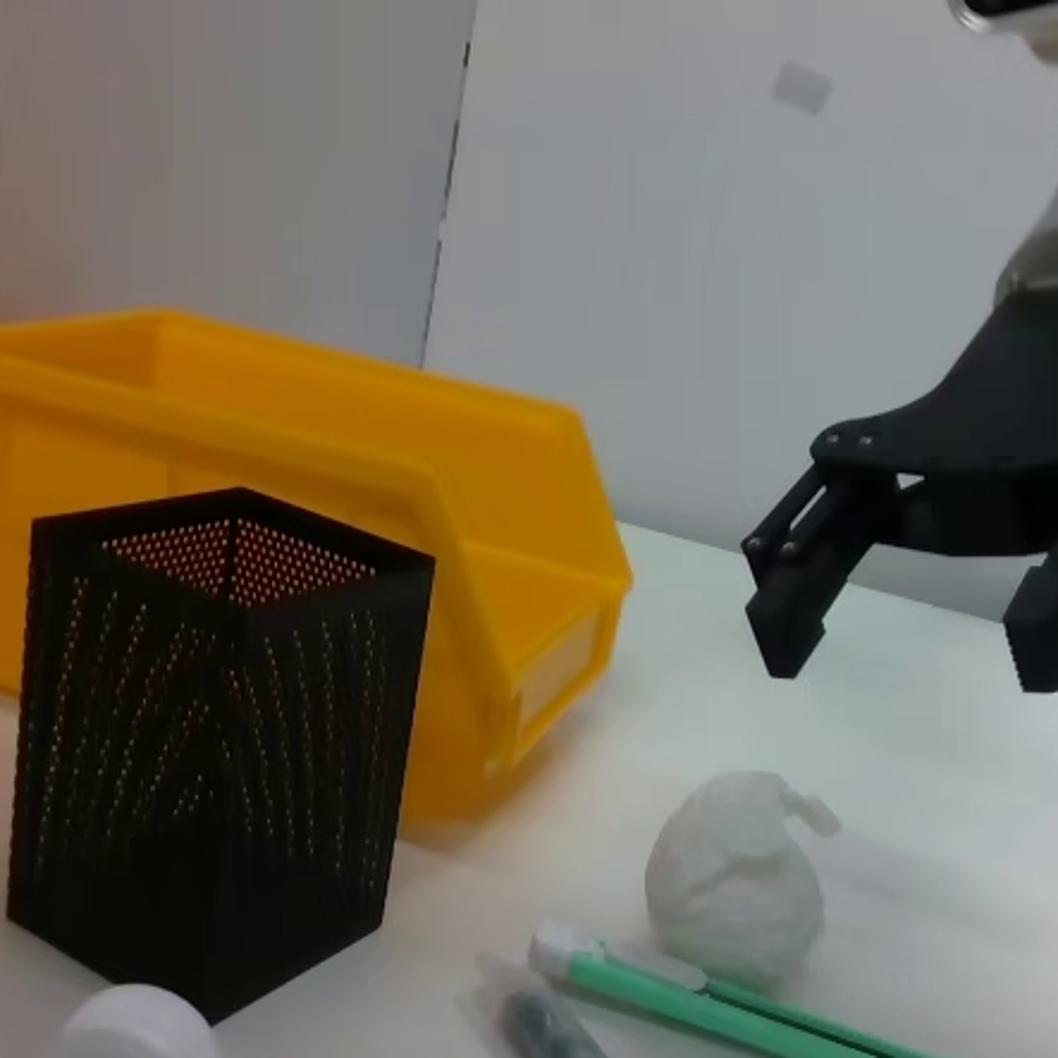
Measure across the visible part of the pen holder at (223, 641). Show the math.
True size: about 9.7 cm
Edges: (20, 726), (403, 780)
Size in pixels = sqrt((403 - 20)^2 + (780 - 726)^2) = 387 px
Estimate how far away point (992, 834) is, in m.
0.54
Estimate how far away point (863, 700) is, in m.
0.65
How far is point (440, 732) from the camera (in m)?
0.45
